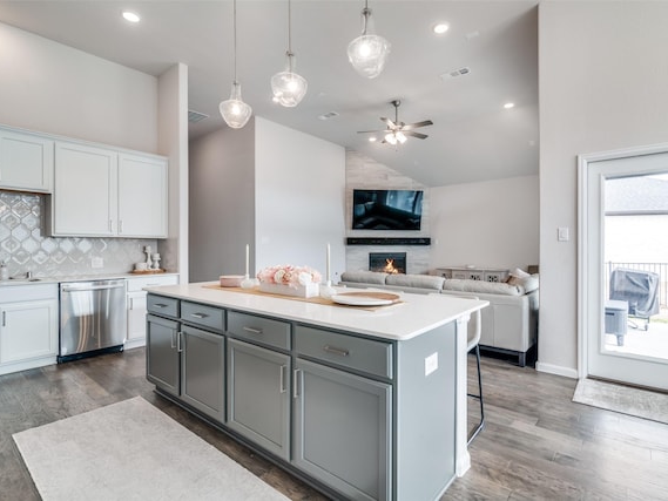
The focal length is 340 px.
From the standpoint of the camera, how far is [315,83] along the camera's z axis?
4.93m

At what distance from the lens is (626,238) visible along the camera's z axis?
3002mm

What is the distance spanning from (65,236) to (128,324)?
4.04 ft

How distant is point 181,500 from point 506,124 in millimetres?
6643

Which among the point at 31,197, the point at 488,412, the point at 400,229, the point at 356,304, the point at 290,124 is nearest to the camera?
the point at 356,304

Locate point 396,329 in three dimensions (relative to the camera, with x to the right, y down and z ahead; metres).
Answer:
(0.26, 0.32, 1.40)

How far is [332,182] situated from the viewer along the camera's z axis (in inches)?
305

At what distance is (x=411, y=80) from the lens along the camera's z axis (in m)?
4.74

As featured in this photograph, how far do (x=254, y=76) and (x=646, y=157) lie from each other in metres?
4.59

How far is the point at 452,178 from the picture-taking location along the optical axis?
26.0ft

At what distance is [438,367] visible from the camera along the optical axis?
1664 mm

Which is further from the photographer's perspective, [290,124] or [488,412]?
[290,124]

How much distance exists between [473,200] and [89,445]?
25.6 ft

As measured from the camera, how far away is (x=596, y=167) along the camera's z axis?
10.1 ft

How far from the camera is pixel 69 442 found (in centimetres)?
223

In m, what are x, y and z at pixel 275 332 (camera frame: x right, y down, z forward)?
(-0.31, 0.44, 1.83)

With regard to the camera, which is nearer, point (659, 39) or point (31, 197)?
point (659, 39)

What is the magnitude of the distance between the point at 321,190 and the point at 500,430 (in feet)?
19.6

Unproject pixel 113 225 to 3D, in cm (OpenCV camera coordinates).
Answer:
(-269, -30, 431)

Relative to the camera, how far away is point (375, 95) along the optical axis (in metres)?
5.26

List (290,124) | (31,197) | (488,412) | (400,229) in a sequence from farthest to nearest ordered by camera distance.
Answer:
1. (400,229)
2. (290,124)
3. (31,197)
4. (488,412)

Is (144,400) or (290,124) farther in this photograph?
(290,124)

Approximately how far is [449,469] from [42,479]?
2.15m
